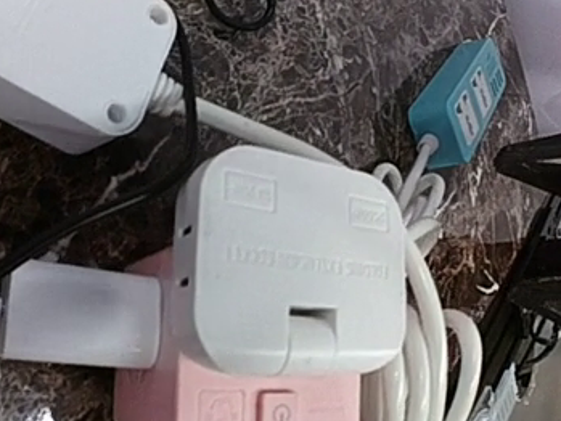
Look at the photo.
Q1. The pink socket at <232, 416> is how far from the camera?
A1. about 5.4 in

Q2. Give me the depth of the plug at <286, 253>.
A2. about 5.4 in

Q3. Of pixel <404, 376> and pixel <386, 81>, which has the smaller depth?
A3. pixel <404, 376>

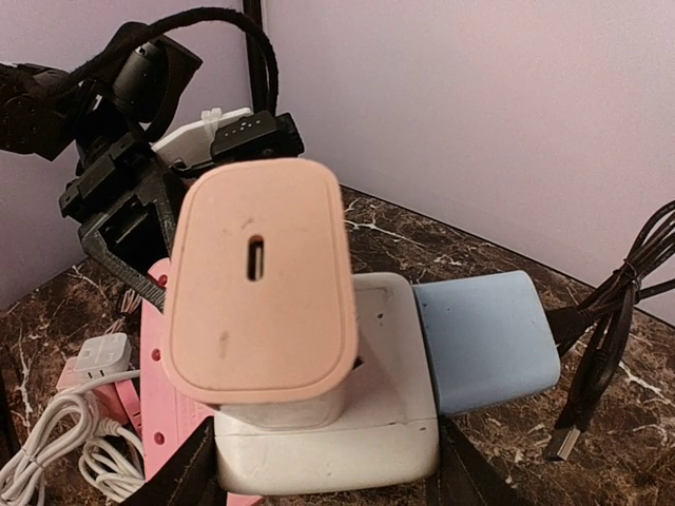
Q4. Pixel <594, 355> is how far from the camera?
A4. about 4.2 in

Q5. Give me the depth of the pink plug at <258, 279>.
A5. about 2.1 in

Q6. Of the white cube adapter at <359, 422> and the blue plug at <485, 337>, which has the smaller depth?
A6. the white cube adapter

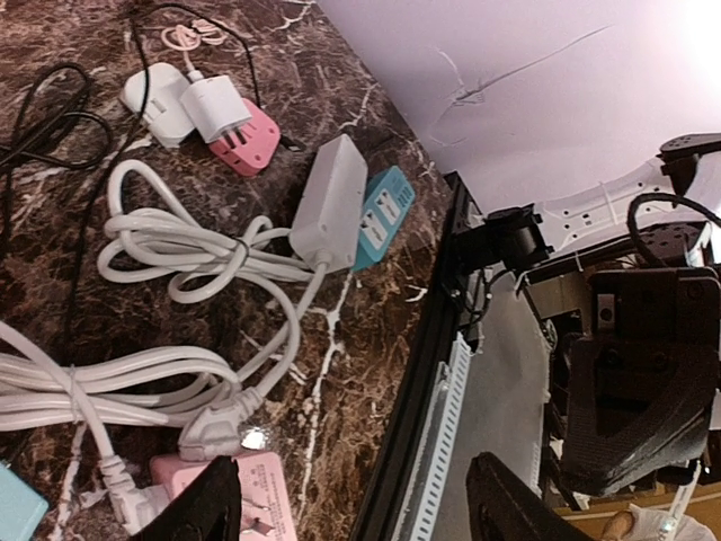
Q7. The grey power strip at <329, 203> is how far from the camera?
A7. about 12.2 in

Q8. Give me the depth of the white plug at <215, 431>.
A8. about 7.1 in

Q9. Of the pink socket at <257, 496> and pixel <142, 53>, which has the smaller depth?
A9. the pink socket at <257, 496>

